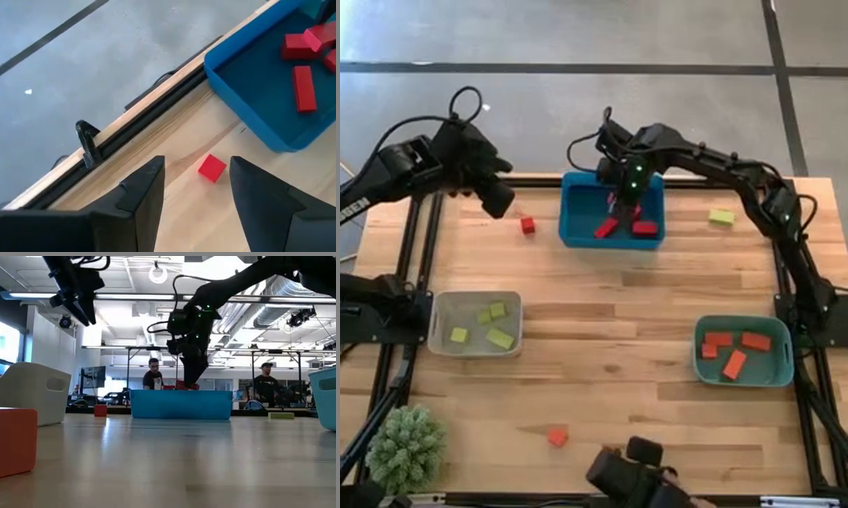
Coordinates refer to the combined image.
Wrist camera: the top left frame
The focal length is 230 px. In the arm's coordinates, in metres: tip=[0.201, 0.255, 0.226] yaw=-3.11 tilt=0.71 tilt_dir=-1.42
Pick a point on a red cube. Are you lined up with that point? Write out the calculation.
Red cube: at (212, 168)
Spot straight below the gripper: (205, 197)
Gap right in the image ≈ 0.011 m
Gap up in the image ≈ 0.038 m
Image right, in the arm's axes = (cos(yaw), sin(yaw)) = (cos(-3.11), sin(-3.11)) = (-1.000, -0.032)
Image up, in the arm's axes = (-sin(yaw), cos(yaw)) = (0.032, -1.000)
Move = gap right × image right + gap up × image up = 0.011 × (-1.000, -0.032) + 0.038 × (0.032, -1.000) = (-0.010, -0.038) m
Target = tip + move = (0.201, 0.255) + (-0.010, -0.038) = (0.191, 0.217) m
Length of the move = √((-0.010)² + (-0.038)²) = 0.039 m
Lined up (within 0.02 m)? 0.039 ≥ 0.02, so no
